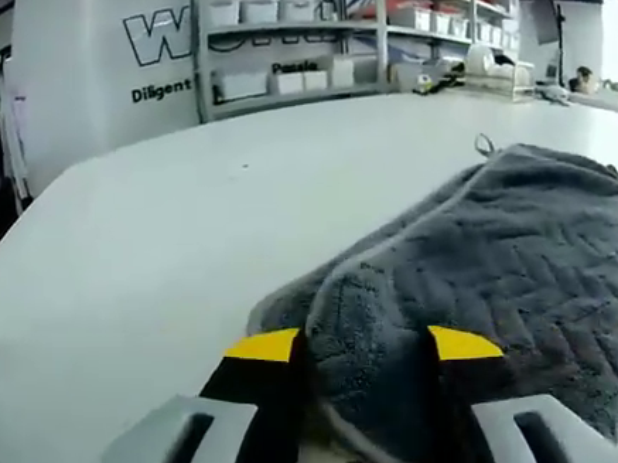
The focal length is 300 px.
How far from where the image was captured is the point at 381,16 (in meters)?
2.002

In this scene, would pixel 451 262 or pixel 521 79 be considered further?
pixel 521 79

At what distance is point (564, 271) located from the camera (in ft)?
0.386

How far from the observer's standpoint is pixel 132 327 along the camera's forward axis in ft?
0.544

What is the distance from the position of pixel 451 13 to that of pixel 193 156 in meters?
4.268

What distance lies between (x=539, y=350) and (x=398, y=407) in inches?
2.49

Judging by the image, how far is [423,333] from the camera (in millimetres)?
113

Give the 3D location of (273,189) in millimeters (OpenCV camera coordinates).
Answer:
(-41, -47, 338)

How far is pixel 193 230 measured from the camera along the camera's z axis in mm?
272

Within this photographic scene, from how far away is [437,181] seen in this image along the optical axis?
30.7cm

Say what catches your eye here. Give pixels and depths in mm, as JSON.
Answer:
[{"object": "folded grey towel", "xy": [511, 259], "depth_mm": 137}]

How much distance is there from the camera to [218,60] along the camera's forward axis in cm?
220.8

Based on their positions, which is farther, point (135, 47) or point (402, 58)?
point (402, 58)

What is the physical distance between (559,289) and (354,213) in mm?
183

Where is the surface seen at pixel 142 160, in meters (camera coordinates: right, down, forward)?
(-0.369, -0.139, 0.566)

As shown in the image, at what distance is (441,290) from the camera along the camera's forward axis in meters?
0.130

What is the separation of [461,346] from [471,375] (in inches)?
0.65

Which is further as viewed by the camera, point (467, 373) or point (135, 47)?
point (135, 47)
